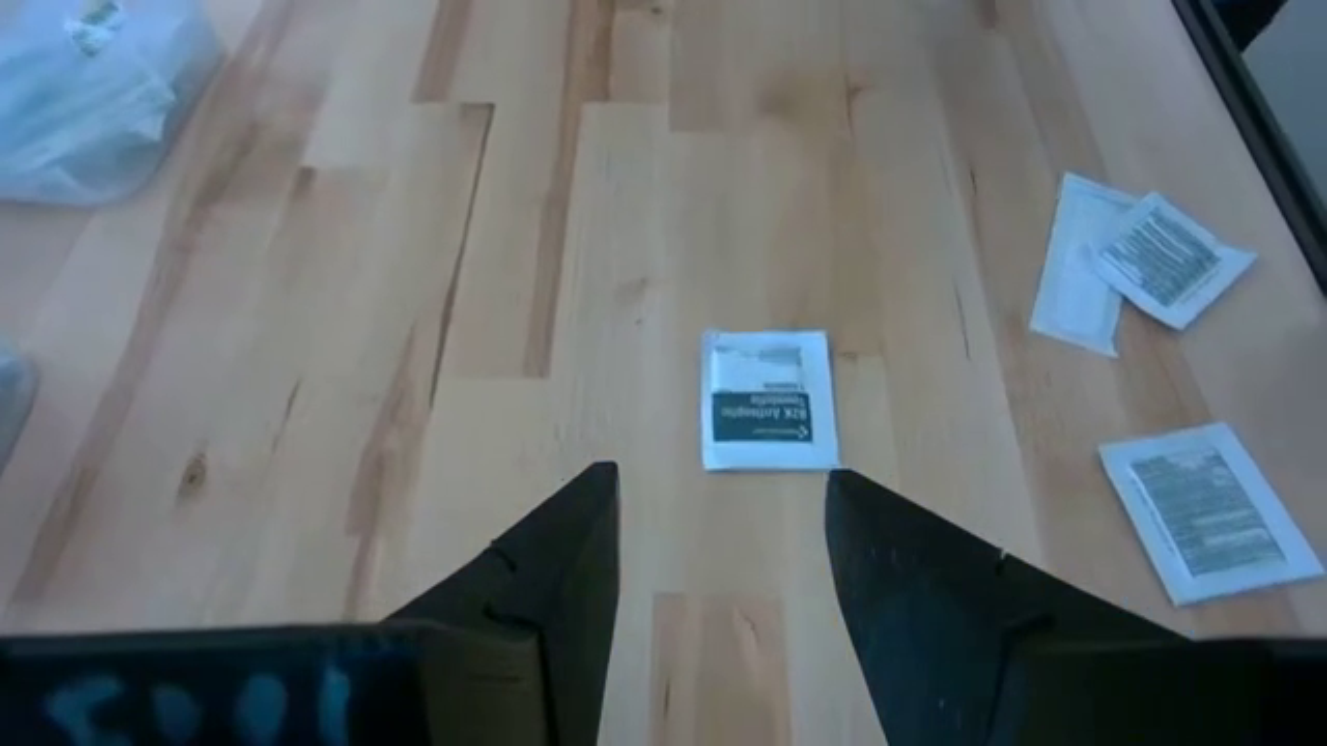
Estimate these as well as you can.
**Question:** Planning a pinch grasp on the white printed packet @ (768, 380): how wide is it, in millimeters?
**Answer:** ~50 millimeters.

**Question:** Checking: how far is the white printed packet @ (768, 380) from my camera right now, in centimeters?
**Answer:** ~25.8 centimeters.

